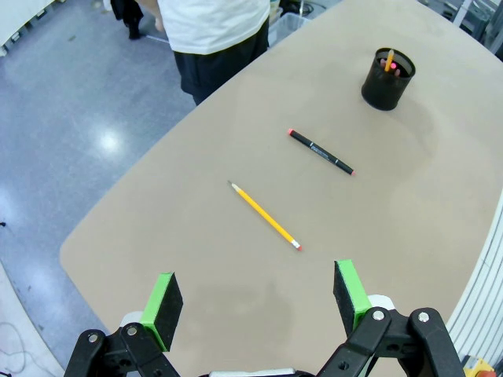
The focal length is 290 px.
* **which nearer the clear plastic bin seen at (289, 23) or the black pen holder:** the black pen holder
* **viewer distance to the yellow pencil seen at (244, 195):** 45.5 centimetres
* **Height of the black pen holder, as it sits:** 9.9 centimetres
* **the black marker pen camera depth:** 47.3 centimetres
